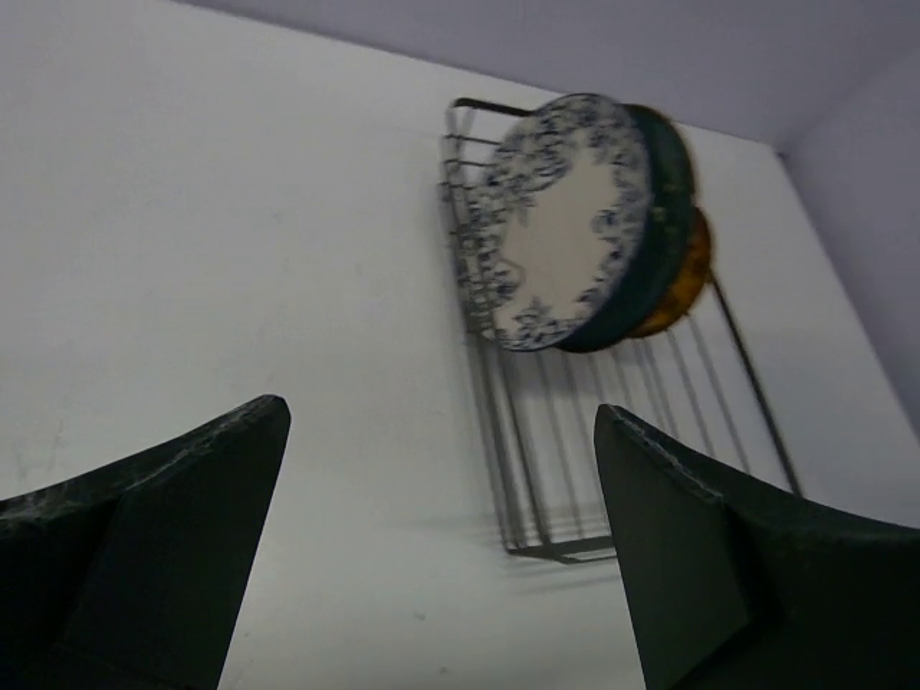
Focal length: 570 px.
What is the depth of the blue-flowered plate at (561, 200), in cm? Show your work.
Real size ~ 21.2 cm
Edge pixels: (488, 336), (621, 106)
Size in pixels = sqrt((621 - 488)**2 + (336 - 106)**2) = 266 px
Depth = focal length * real size / size in pixels = 570 * 21.2 / 266 = 45.4 cm
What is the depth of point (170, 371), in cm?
41.6
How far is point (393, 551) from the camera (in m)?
0.422
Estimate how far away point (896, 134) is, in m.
0.808
